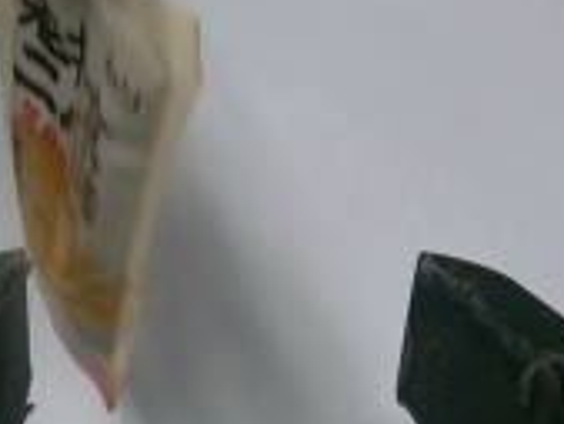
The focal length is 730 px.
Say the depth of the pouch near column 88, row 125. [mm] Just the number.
158
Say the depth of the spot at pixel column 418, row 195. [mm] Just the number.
431
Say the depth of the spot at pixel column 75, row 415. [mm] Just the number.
310
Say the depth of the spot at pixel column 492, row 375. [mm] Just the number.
86
